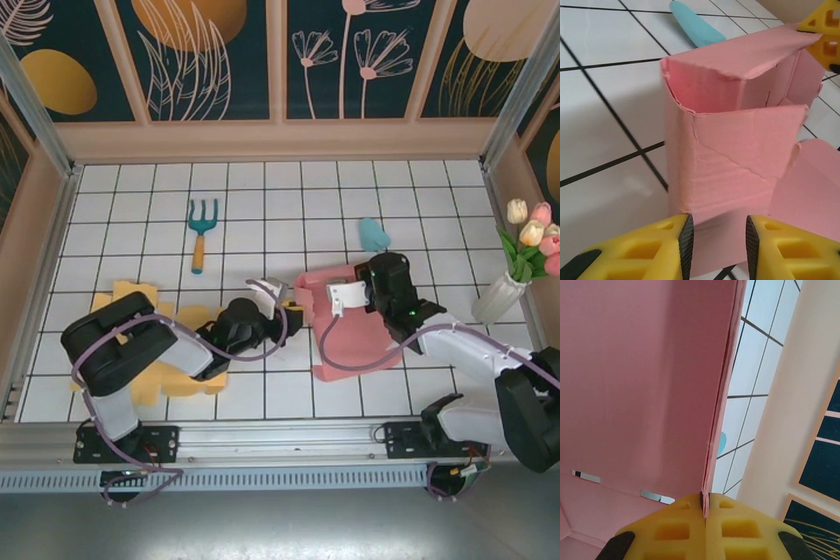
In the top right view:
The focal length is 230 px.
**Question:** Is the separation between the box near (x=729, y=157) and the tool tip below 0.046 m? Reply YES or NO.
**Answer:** YES

